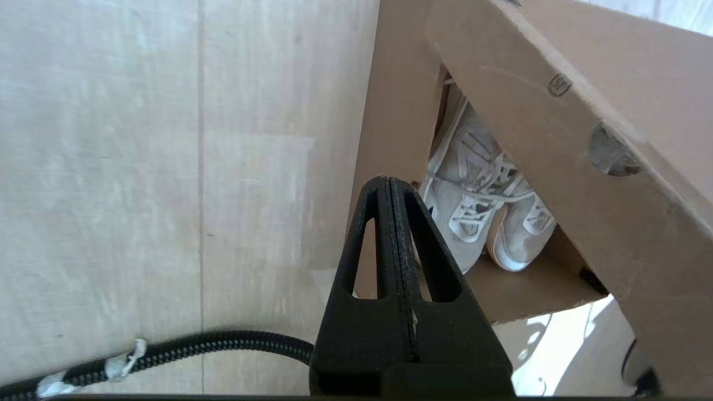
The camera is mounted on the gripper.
estimated 3D distance, the surface at [123, 80] to the surface at [237, 355]: 348 millimetres
viewer distance to the surface at [587, 114]: 158 millimetres
nearer the camera, the surface at [208, 215] or the surface at [237, 355]: The surface at [208, 215]
